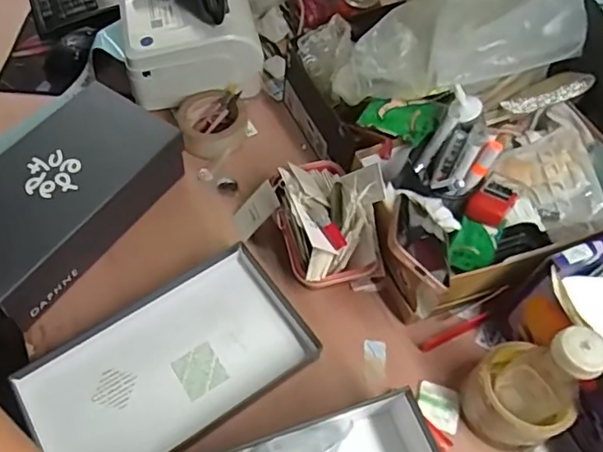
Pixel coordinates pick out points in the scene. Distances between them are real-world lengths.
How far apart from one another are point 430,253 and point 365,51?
271 mm

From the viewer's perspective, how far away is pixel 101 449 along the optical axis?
598mm

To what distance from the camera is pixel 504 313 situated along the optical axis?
0.697m

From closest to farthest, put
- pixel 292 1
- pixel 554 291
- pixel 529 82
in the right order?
pixel 554 291, pixel 529 82, pixel 292 1

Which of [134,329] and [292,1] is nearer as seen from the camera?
[134,329]

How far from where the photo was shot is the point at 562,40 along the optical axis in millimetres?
700

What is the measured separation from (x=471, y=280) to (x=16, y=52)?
761mm

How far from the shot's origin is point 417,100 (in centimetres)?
72.4

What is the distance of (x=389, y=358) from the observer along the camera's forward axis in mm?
682

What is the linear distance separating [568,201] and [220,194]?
438 mm

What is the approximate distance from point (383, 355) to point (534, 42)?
403 mm

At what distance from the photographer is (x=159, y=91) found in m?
0.804

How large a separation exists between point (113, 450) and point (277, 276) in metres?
0.271

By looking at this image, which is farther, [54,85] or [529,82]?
[54,85]

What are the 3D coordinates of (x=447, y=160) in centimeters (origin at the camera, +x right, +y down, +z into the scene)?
(17.1, -8.0, 70.3)

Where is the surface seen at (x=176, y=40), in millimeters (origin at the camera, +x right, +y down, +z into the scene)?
(-174, -257, 757)

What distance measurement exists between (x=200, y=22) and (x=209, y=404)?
49.9 centimetres

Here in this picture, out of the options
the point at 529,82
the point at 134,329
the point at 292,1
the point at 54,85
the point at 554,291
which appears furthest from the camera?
the point at 292,1

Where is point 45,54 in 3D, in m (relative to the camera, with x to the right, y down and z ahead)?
(-0.419, -0.281, 0.871)

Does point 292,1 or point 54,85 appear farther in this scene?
point 292,1

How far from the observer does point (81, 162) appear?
26.31 inches

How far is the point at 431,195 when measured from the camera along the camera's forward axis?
27.21 inches

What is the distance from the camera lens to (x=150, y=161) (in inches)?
27.04
